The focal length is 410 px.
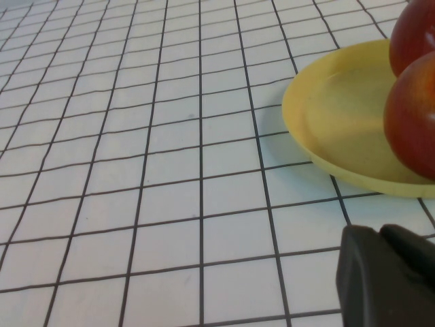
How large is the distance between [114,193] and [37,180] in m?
0.083

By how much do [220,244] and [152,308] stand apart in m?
0.060

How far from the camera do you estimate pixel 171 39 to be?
519mm

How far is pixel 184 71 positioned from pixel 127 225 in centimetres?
21.1

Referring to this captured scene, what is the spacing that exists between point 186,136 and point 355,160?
0.147m

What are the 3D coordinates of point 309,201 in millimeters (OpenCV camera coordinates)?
(66, 23, 287)

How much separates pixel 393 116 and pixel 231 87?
184 millimetres

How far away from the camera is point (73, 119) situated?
432 mm

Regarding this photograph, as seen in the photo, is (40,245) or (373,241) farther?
(40,245)

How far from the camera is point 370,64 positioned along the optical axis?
37.7 centimetres

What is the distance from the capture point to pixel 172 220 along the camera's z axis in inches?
11.85

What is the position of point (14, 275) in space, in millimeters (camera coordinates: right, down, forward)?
(-144, 77, 297)

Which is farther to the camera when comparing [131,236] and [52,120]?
[52,120]

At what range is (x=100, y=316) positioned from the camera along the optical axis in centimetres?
25.8

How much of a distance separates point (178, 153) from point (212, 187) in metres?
0.057

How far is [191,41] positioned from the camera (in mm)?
503

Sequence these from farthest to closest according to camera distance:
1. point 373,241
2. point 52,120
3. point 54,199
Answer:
point 52,120 → point 54,199 → point 373,241

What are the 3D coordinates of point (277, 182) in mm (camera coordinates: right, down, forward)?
(46, 10, 306)

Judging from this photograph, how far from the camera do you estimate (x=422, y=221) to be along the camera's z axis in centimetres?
25.7

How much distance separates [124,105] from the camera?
1.414ft

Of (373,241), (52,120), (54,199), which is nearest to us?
(373,241)

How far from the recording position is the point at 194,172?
33.4 cm

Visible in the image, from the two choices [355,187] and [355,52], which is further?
[355,52]
